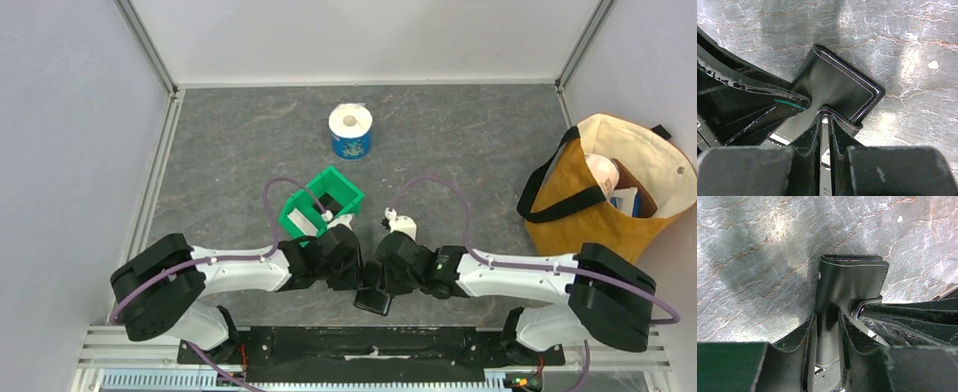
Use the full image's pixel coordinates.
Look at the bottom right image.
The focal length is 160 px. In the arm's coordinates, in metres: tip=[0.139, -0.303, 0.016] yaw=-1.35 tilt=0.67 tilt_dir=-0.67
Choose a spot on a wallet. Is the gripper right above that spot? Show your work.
Wallet: pixel (852, 279)
Spot straight below the gripper: (827, 315)
Offset right in the image ≈ 0.021 m
Offset up in the image ≈ 0.033 m
Image right, in the arm's axes = (cos(yaw), sin(yaw)) = (cos(-1.35), sin(-1.35)) = (0.219, -0.976)
Image up, in the arm's axes = (-sin(yaw), cos(yaw)) = (0.976, 0.219)
Move = offset right * image right + offset up * image up = 0.021 * (0.219, -0.976) + 0.033 * (0.976, 0.219) = (0.037, -0.013) m
Target = tip + move = (0.139, -0.303) + (0.037, -0.013) = (0.176, -0.316) m
Length of the move = sqrt(0.037^2 + (-0.013)^2) = 0.039 m
Lined up (within 0.02 m)? 0.039 >= 0.02, so no
